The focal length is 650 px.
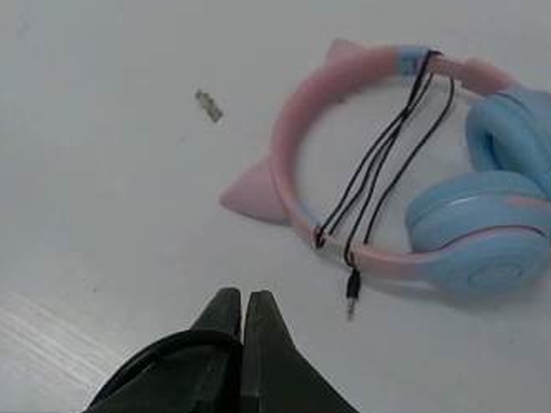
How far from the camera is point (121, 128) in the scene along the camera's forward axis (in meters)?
0.488

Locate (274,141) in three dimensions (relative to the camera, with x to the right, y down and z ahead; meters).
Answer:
(-0.001, -0.044, 0.450)

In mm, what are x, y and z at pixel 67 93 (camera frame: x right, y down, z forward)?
(-161, -87, 503)

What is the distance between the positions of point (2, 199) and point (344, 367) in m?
0.266

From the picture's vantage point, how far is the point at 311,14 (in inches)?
21.16

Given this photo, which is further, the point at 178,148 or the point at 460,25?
the point at 460,25

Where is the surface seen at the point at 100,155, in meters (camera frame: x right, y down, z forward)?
(-0.129, -0.038, 0.478)

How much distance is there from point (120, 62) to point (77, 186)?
113 millimetres

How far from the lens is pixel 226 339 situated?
107 mm

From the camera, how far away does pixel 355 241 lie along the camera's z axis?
442 millimetres

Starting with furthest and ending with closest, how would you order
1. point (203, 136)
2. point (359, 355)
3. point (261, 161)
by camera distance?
1. point (203, 136)
2. point (261, 161)
3. point (359, 355)

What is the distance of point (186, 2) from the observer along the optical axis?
21.44 inches

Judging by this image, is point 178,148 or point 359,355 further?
point 178,148

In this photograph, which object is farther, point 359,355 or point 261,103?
point 261,103

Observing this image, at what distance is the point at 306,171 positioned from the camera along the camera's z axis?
46.8cm

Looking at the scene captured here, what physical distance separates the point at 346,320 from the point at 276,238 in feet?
0.243

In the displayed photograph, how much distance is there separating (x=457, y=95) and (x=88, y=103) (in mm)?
281

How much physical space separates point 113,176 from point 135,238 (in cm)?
5.2

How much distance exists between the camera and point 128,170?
47.2cm

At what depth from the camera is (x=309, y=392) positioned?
0.282 feet

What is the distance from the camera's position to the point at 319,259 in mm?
440

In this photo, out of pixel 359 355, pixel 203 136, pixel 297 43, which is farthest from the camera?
pixel 297 43

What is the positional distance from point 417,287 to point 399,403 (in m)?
0.077
